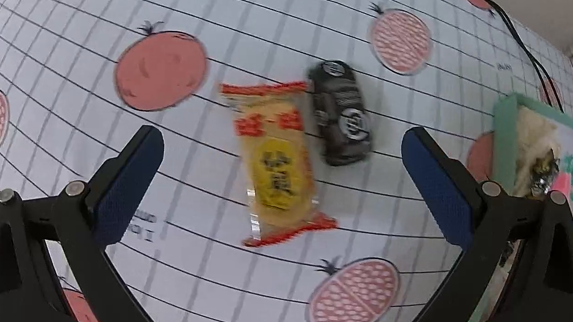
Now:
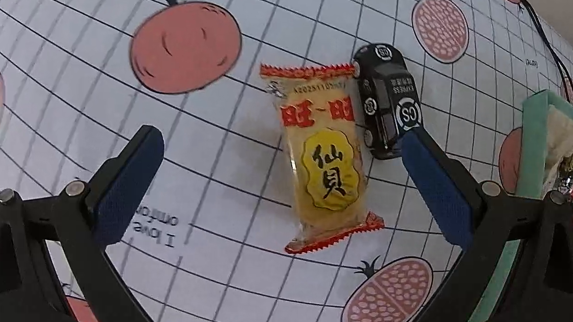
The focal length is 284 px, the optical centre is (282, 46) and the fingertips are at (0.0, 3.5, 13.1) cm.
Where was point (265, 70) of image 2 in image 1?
[225, 88]
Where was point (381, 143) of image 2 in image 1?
[330, 150]
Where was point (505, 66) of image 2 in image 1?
[473, 73]
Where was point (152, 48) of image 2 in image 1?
[133, 73]
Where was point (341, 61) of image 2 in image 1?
[295, 78]
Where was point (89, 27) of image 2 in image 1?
[80, 55]
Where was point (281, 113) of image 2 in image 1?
[237, 125]
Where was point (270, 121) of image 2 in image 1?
[229, 132]
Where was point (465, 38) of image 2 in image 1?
[427, 49]
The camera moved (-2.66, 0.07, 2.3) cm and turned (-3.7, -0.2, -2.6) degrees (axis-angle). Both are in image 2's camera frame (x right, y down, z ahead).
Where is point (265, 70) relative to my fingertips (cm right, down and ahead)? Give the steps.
Same point in image 1: (225, 88)
Lens distortion: small
Without the rotation = (225, 88) rotated by (3.7, 0.2, 2.6) degrees = (225, 67)
Disparity in x = 225 - 265 = -40 px
Pixels from centre = 225 - 282 = -57 px
Depth = (focal length × move right - pixels from centre × move ahead) / disparity = (284 × (-2.66) - (-57) × 2.3) / (-40) = (-755.44 - (-131.1)) / (-40) = -624.34 / (-40) = 15.6 cm
Right of the camera = (x - centre x) × depth / focal length = (265 - 282) × 15.6 / 284 = -0.9 cm
Down from the camera = (y - centre y) × depth / focal length = (70 - 46) × 15.6 / 284 = 1.3 cm
Offset = (right, down, depth) - fingertips = (-0.9, 1.3, 15.6) - (0.0, 3.5, 13.1) = (-0.9, -2.2, 2.5) cm
Between the fingers? no
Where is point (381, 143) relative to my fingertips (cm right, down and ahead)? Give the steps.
Same point in image 1: (330, 150)
Lens distortion: too large to triangulate
Depth ≈ 14.1 cm
Right of the camera ≈ 5.4 cm
Down from the camera ≈ 5.2 cm
Offset = (right, down, depth) - fingertips = (5.4, 5.2, 14.1) - (0.0, 3.5, 13.1) = (5.4, 1.7, 1.0) cm
Between the fingers? no
